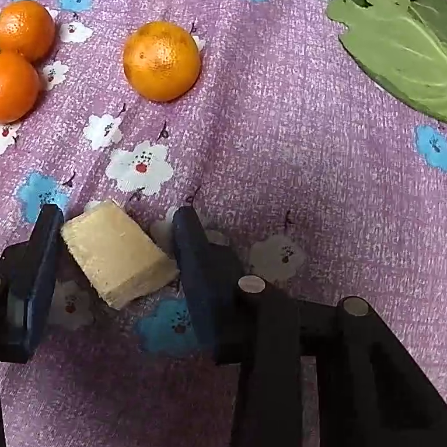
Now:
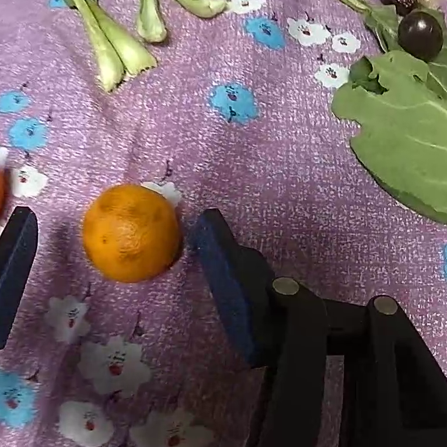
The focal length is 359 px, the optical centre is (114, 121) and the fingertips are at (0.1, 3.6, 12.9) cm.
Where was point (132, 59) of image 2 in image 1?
out of view
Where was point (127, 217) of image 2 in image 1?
[161, 37]
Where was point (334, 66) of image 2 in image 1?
out of view
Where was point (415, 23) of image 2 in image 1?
out of view
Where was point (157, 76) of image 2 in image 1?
out of view
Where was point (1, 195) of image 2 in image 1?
[52, 39]
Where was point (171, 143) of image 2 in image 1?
[197, 11]
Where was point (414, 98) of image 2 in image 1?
[393, 14]
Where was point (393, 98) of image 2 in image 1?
[375, 12]
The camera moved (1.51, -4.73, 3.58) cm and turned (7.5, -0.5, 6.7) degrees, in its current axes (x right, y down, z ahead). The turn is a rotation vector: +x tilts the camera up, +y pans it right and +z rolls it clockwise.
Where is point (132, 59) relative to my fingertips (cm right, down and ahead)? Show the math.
Match in image 1: out of view, so can't triangulate
Depth ≈ 18.3 cm
Right of the camera = (x − centre x) × depth ÷ focal length = (132 − 114) × 18.3 ÷ 359 = 0.9 cm
Down from the camera = (y − centre y) × depth ÷ focal length = (59 − 121) × 18.3 ÷ 359 = -3.2 cm
From the fingertips = (right, down, depth) − fingertips = (0.9, -3.2, 18.3) − (0.1, 3.6, 12.9) = (0.8, -6.8, 5.4) cm
If I closed now, would that point be between the fingertips? no
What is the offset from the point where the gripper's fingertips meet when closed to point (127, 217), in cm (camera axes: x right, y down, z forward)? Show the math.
Match in image 1: (161, 37)
Lens distortion: small
With the camera's turn undone = (161, 37) rotated by (-7.5, 0.5, -6.7) degrees = (156, 80)
Disparity in y = 80 − 217 = -137 px
Pixels from centre = 80 − 121 = -41 px
Depth = (focal length × move down − pixels from centre × move ahead) ÷ disparity = (359 × (-4.73) − (-41) × 3.58) ÷ (-137) = (-1698.07 − (-146.78)) ÷ (-137) = -1551.29 ÷ (-137) = 11.3 cm
Right of the camera = (x − centre x) × depth ÷ focal length = (127 − 114) × 11.3 ÷ 359 = 0.4 cm
Down from the camera = (y − centre y) × depth ÷ focal length = (217 − 121) × 11.3 ÷ 359 = 3.0 cm
From the fingertips = (right, down, depth) − fingertips = (0.4, 3.0, 11.3) − (0.1, 3.6, 12.9) = (0.3, -0.6, -1.6) cm
If I closed now, would that point be between the fingertips? yes
